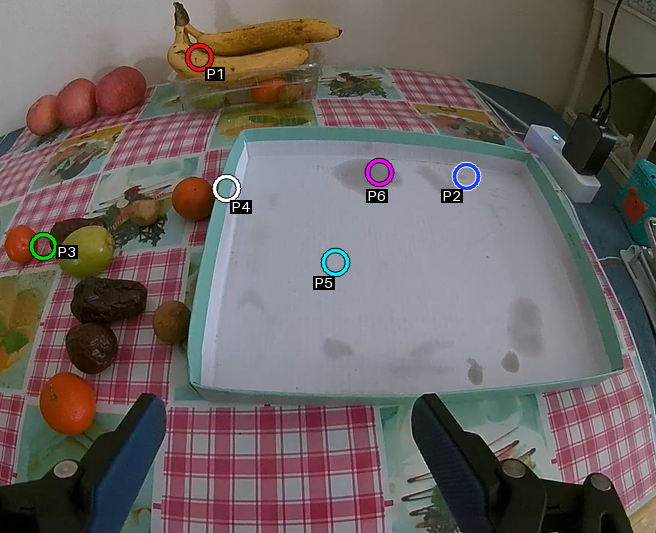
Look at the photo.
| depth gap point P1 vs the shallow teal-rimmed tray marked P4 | 0.08 m. |
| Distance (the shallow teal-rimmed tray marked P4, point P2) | 0.22 m. |
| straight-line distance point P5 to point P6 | 0.11 m. |
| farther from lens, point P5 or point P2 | Point P2. |
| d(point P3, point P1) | 0.27 m. |
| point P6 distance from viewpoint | 0.31 m. |
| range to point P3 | 0.25 m. |
